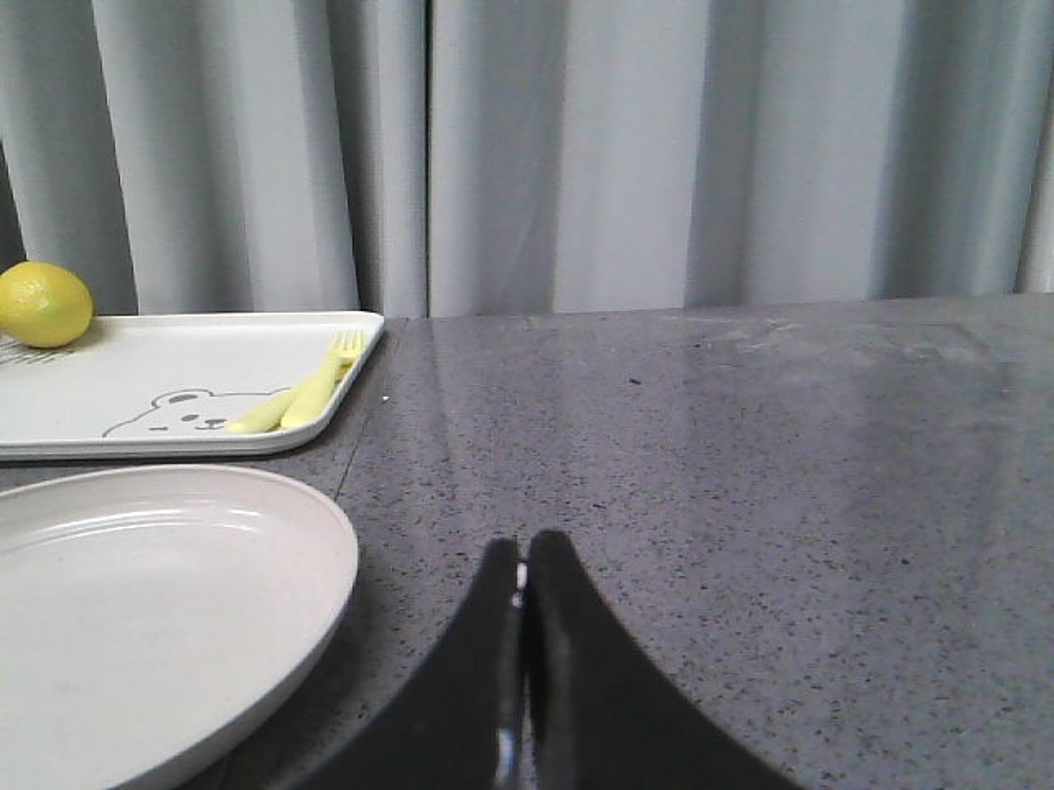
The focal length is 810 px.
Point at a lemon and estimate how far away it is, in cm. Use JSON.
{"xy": [45, 303], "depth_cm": 60.0}
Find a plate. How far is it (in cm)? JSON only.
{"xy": [173, 596], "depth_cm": 31.4}
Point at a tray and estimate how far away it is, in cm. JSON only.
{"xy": [152, 385], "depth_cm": 54.5}
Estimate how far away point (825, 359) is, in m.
0.578
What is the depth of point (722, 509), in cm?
37.1
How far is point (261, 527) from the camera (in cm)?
34.0
